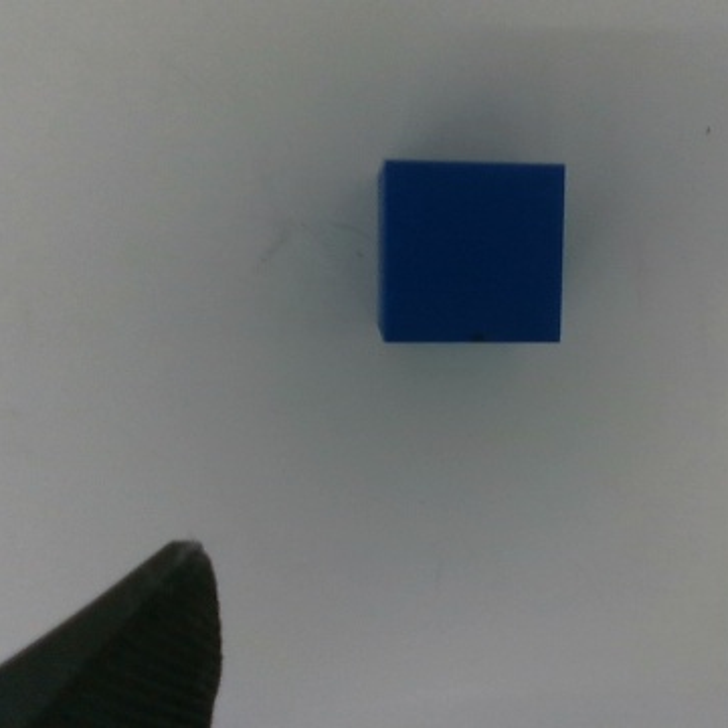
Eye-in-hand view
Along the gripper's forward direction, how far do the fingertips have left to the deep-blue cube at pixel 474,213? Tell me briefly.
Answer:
That'd be 5.6 in.
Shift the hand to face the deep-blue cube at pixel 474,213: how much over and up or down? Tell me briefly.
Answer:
That's 0.0 in to the left and 0.9 in up.
